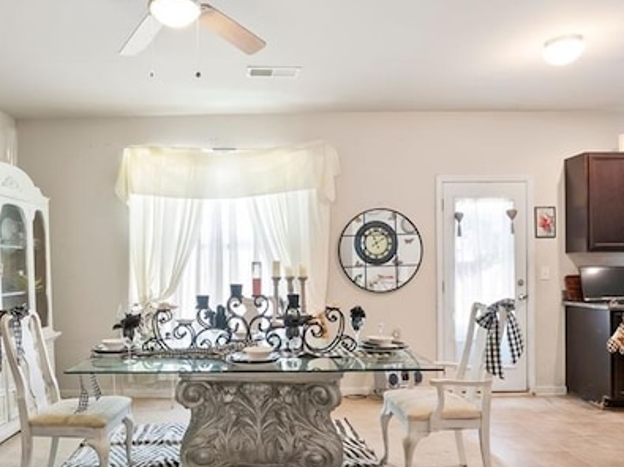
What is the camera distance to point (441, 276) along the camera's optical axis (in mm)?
4916

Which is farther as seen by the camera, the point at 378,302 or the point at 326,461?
the point at 378,302

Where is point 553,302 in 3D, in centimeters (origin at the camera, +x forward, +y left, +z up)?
(508, -219, -65)

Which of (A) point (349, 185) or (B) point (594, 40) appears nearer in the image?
(B) point (594, 40)

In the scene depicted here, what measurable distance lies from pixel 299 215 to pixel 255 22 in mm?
1991

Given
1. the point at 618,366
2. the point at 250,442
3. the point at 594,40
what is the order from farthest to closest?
the point at 618,366
the point at 594,40
the point at 250,442

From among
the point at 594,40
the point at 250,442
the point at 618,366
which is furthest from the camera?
the point at 618,366

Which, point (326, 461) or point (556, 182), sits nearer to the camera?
point (326, 461)

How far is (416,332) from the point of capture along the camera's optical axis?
4.86 metres

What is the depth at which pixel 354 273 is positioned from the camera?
4808 millimetres

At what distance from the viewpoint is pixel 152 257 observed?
448cm

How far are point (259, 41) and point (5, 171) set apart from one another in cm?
218

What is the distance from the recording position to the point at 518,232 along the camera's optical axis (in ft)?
16.5

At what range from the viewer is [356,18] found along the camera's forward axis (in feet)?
9.92

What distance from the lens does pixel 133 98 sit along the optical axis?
413cm

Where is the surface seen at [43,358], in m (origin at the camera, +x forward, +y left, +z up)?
(2.87, 1.62, -0.76)

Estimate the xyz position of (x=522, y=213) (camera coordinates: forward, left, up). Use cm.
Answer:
(506, -189, 17)

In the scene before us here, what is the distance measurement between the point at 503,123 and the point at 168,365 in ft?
13.1

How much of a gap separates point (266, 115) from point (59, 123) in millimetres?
1942

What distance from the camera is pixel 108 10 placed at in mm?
2696

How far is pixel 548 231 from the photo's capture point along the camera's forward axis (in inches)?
201

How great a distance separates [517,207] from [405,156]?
3.69 feet

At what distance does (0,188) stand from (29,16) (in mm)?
1306
